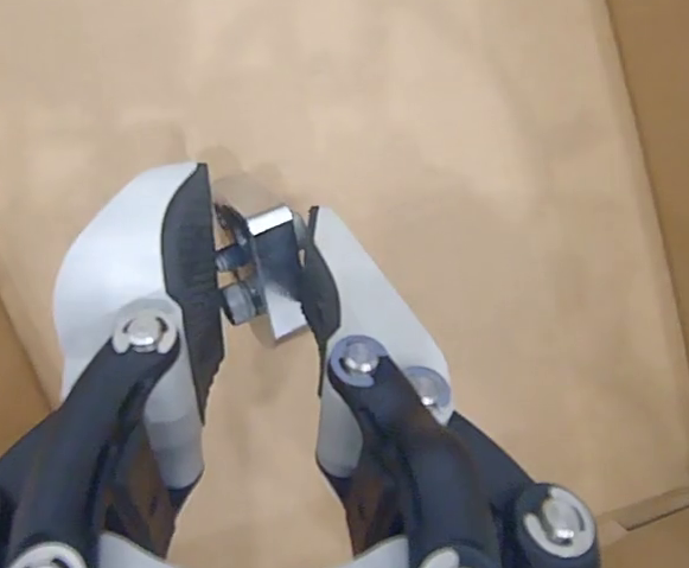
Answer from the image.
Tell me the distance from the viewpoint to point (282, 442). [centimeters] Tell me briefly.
The depth of point (282, 442) is 18.8cm.

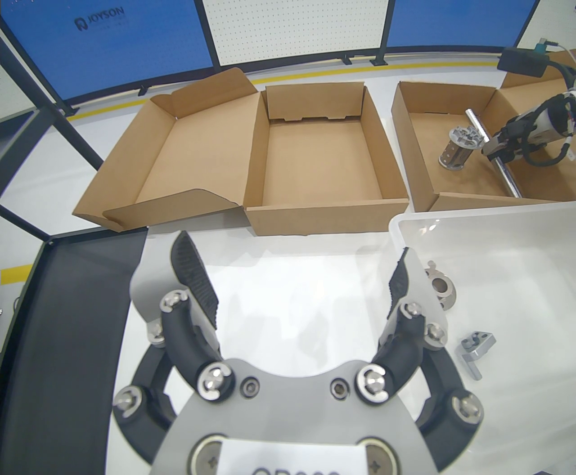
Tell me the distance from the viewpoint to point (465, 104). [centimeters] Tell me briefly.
The depth of point (465, 104) is 43.0cm.

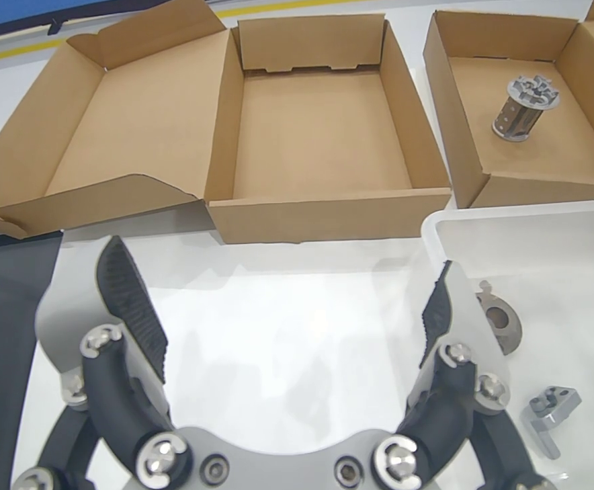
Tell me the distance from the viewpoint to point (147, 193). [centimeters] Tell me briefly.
The depth of point (147, 193) is 25.4cm.

